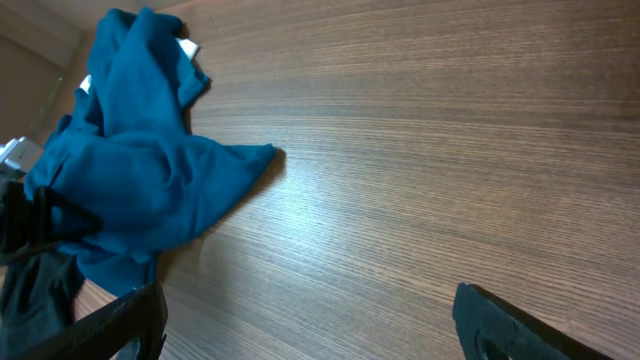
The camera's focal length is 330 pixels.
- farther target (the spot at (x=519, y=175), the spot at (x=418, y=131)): spot at (x=418, y=131)
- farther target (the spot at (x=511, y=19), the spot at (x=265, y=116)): spot at (x=265, y=116)
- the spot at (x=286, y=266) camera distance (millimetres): 326
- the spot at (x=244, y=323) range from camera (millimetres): 329
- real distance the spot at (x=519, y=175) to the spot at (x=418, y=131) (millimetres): 91
